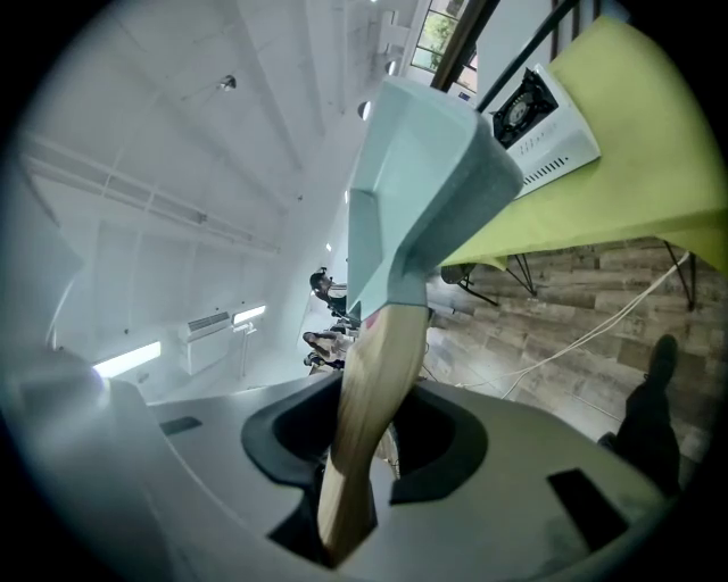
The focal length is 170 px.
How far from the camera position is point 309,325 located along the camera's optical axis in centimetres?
582.7

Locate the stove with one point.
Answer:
(545,124)

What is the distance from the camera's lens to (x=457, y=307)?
1653mm

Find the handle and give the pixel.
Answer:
[366,409]

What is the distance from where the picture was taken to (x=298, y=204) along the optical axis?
4828 millimetres

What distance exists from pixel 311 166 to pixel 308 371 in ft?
21.148

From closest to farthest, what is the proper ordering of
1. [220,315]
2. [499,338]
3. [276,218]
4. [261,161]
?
[499,338]
[220,315]
[261,161]
[276,218]

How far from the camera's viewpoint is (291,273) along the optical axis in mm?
5202

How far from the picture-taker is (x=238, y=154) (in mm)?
2286

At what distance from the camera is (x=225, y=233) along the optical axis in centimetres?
253.6

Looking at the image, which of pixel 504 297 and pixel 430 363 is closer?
pixel 504 297

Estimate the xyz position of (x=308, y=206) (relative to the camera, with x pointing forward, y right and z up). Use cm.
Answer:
(493.2, -173.8, 254.3)

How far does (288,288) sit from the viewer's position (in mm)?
5249

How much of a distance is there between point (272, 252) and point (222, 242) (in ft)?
6.501

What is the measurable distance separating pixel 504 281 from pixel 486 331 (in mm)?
420

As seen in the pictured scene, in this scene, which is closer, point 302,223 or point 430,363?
point 430,363

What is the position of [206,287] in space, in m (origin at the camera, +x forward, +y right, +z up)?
(2.584, -3.006, 0.011)

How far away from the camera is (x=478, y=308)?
1347 mm

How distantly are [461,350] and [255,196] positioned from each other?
473.2 centimetres

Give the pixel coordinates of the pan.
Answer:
(414, 194)
